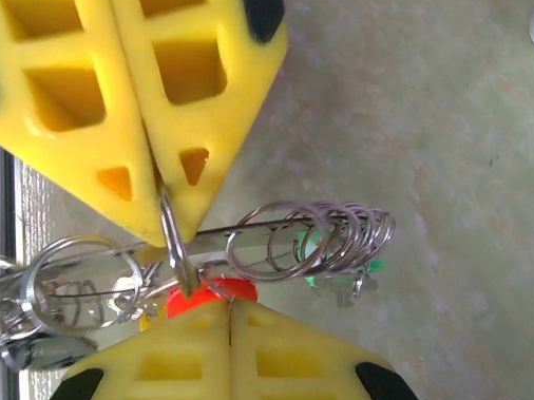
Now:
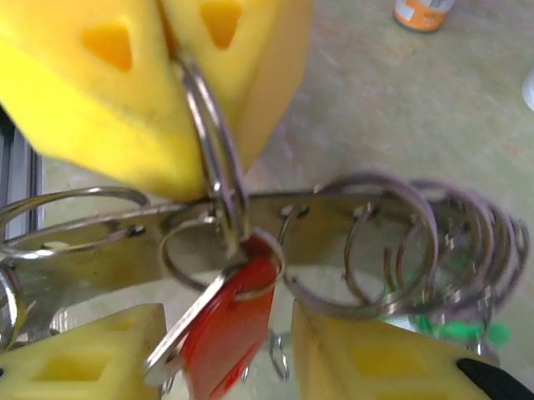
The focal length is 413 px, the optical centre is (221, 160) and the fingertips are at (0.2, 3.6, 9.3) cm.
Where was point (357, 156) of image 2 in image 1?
[350, 79]
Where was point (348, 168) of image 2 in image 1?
[340, 91]
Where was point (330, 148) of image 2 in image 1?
[324, 66]
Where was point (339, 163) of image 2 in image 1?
[331, 84]
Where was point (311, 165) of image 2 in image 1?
[303, 83]
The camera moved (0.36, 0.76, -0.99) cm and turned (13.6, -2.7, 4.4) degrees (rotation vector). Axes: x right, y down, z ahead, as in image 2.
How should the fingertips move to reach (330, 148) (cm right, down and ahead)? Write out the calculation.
Match in image 1: (324, 66)
Lens distortion: small
With the camera's turn undone = (324, 66) rotated by (-13.6, 2.7, -4.4) degrees = (338, 157)
Shift in y = 157 - 148 = 9 px, too small to triangulate
Estimated depth ≈ 33.5 cm
Right of the camera = (x - centre x) × depth / focal length = (330 - 221) × 33.5 / 413 = 8.8 cm
Down from the camera = (y - centre y) × depth / focal length = (148 - 160) × 33.5 / 413 = -1.0 cm
From the fingertips = (right, down, depth) - fingertips = (8.8, -1.0, 33.5) - (0.2, 3.6, 9.3) = (8.6, -4.6, 24.2) cm
Between the fingers? no
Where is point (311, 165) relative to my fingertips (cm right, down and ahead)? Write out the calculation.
Match in image 1: (303, 83)
Lens distortion: small
With the camera's turn undone = (303, 83) rotated by (-13.6, 2.7, -4.4) degrees = (320, 175)
Shift in y = 175 - 165 = 10 px
Pixels from centre = 175 - 160 = 15 px
Depth = (focal length × move down - pixels from centre × move ahead) / shift = (413 × 0.76 - 15 × (-0.99)) / 10 = (313.88 - (-14.85)) / 10 = 328.73 / 10 = 32.9 cm
Right of the camera = (x - centre x) × depth / focal length = (311 - 221) × 32.9 / 413 = 7.2 cm
Down from the camera = (y - centre y) × depth / focal length = (165 - 160) × 32.9 / 413 = 0.4 cm
From the fingertips = (right, down, depth) - fingertips = (7.2, 0.4, 32.9) - (0.2, 3.6, 9.3) = (7.0, -3.2, 23.6) cm
Between the fingers? no
